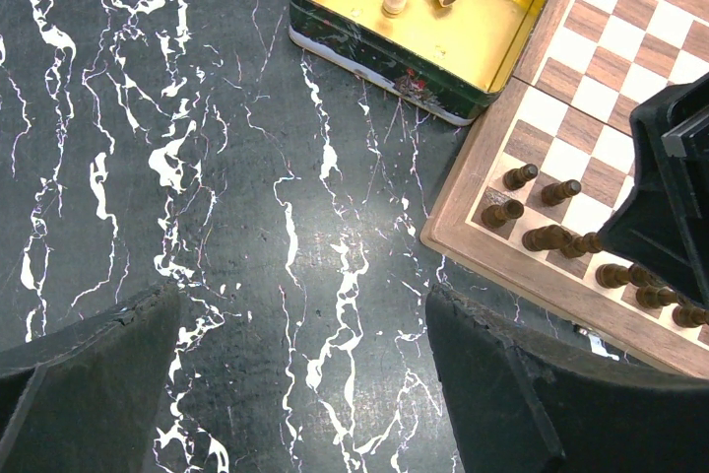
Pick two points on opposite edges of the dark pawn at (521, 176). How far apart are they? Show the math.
Actual size ≈ 2.6 cm
Edges: (503, 183), (537, 171)
Apparent size = √((537 − 503)² + (183 − 171)²) = 36 px
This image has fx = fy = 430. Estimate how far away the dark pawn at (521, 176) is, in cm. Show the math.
Distance from the camera = focal length × actual size / apparent size = 430 × 2.6 / 36 = 31.1 cm
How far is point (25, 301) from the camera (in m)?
0.312
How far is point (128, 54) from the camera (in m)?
0.341
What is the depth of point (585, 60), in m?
0.329
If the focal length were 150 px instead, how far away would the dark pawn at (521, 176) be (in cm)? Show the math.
Distance from the camera = focal length × actual size / apparent size = 150 × 2.6 / 36 = 10.8 cm
